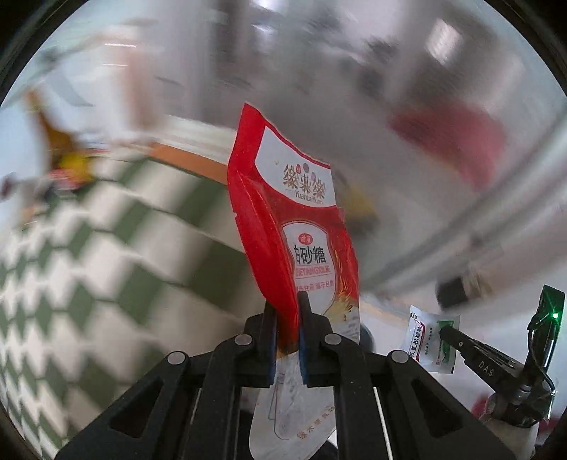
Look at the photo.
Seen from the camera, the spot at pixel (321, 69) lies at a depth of 0.333 m.
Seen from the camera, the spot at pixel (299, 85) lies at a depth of 0.383 m.
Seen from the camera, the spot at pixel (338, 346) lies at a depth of 0.072 m.
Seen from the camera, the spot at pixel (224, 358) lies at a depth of 0.065 m.
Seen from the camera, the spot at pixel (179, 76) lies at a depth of 0.411 m.
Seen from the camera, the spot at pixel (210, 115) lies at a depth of 0.528 m.
